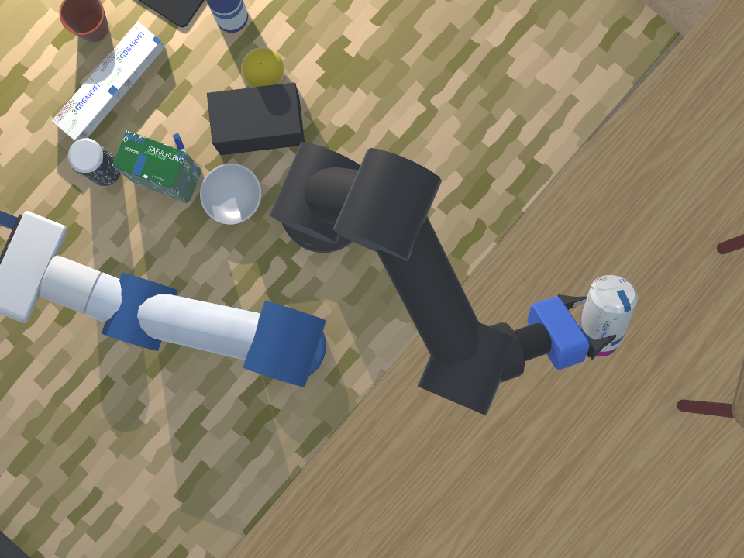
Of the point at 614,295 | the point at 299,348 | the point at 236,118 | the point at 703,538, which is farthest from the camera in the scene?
the point at 703,538

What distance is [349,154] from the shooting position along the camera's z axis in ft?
6.254

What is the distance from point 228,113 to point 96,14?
309mm

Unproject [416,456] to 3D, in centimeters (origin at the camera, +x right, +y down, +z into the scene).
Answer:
(10.3, 41.1, 272.8)

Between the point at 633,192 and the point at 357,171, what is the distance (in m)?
1.339

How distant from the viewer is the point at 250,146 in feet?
6.128

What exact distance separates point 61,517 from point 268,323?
1.903 feet

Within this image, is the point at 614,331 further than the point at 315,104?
No

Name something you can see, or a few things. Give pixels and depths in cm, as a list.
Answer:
- jar (608, 311): 168.4 cm
- box (157, 167): 174.3 cm

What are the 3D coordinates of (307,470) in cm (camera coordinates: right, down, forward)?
(-15.0, 44.2, 272.7)

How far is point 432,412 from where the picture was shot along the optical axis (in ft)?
8.977

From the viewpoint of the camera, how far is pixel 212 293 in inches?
74.37

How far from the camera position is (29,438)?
1.872m

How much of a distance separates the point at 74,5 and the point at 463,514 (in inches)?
57.54

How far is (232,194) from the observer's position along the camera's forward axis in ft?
6.226

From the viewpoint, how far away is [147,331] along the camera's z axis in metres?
1.669

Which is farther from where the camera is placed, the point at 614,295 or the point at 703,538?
the point at 703,538

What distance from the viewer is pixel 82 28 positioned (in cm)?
192.0
